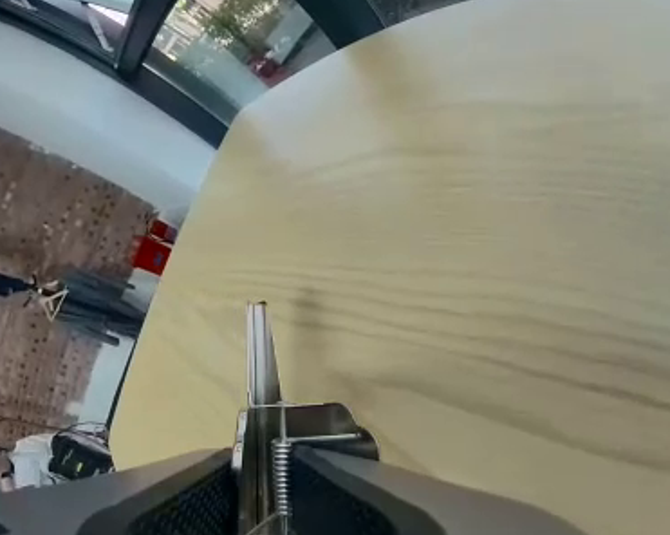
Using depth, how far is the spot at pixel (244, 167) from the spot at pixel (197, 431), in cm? 30.6 centimeters
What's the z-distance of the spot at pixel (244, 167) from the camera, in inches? 13.0 inches
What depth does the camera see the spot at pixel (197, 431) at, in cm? 18.6 centimeters
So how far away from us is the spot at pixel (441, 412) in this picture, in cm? 11.0 centimeters
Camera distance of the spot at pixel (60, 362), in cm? 150.4 centimeters
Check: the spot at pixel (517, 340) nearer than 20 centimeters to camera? Yes
